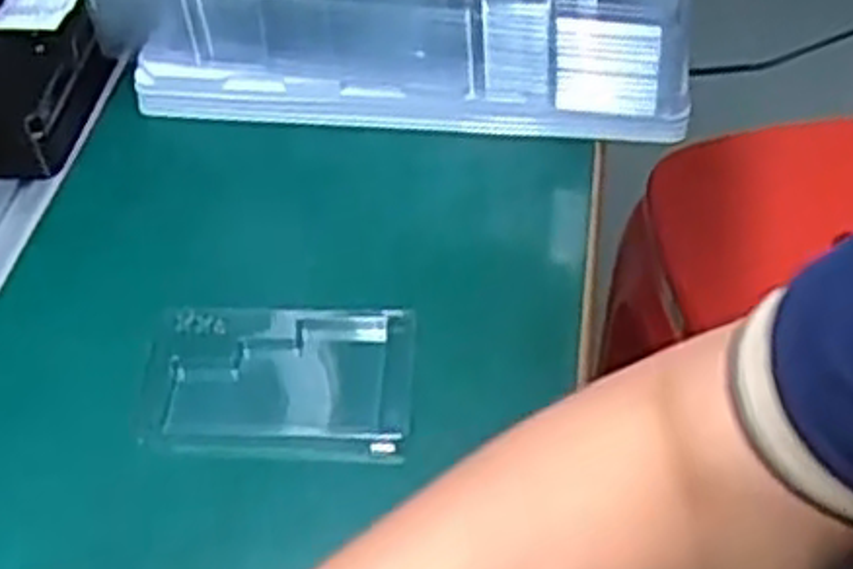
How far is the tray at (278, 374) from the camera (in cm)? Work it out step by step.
Endpoints: (143, 384), (411, 388)
Physical size ≈ 12.5 cm
Size in pixels = √((411 - 143)² + (388 - 384)²) = 268 px
Focal length ≈ 1180 px
Distance from the camera = focal length · physical size / size in pixels = 1180 · 12.5 / 268 = 55.0 cm
